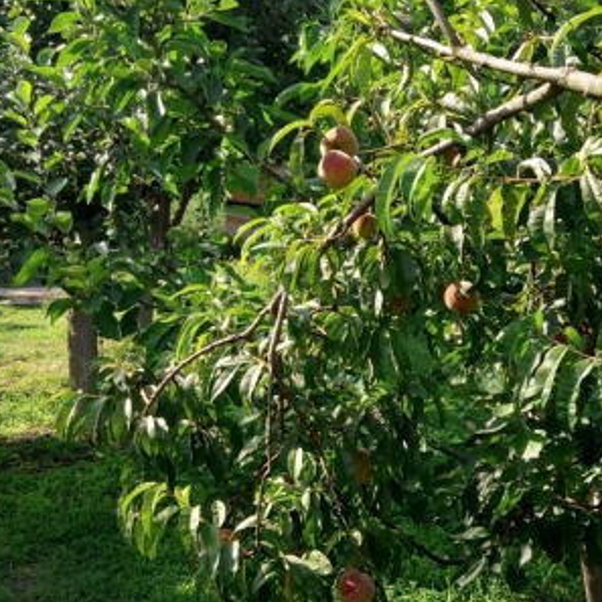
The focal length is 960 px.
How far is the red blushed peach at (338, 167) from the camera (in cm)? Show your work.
Edges: (337, 149), (337, 190)
Physical size ≈ 7.5 cm
Size in pixels = 190 − 149 = 41 px
Distance = focal length × physical size / size in pixels = 960 × 7.5 / 41 = 175.6 cm
